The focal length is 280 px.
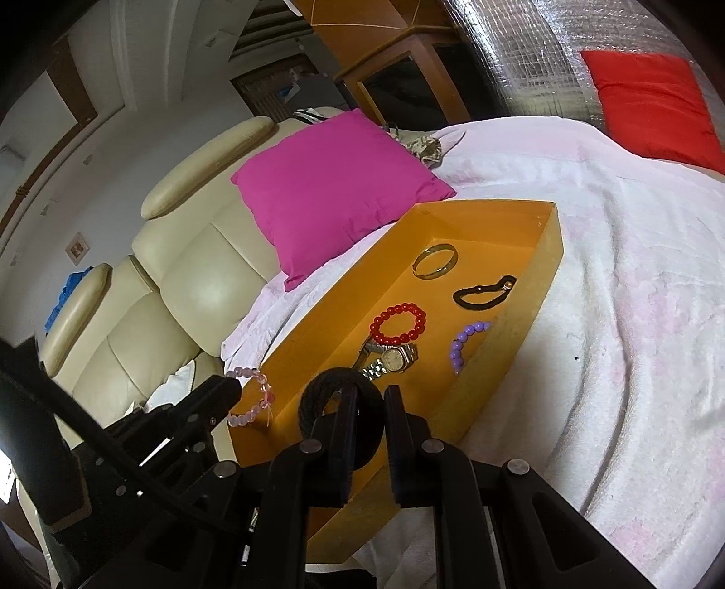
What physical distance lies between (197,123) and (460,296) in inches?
181.13

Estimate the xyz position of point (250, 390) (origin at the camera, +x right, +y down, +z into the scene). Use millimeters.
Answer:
(-130, 81, 284)

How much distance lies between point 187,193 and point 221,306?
1.288 ft

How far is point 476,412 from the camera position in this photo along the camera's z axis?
0.182 metres

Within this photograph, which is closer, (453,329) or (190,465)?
(190,465)

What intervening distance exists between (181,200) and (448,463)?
88.3cm

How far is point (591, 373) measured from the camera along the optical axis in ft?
0.503

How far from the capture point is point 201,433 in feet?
0.391

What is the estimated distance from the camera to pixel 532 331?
209 mm

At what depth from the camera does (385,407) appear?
4.22 inches

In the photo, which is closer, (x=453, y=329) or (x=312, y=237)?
(x=453, y=329)

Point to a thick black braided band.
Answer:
[338,403]

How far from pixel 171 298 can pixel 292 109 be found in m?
4.458

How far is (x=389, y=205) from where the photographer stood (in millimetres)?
492

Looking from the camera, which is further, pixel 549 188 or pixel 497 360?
pixel 549 188

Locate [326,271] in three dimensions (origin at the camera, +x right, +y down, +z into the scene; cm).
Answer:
(-7.3, -8.3, 49.1)

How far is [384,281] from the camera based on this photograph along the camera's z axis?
0.351 m

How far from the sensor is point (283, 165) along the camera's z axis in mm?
518
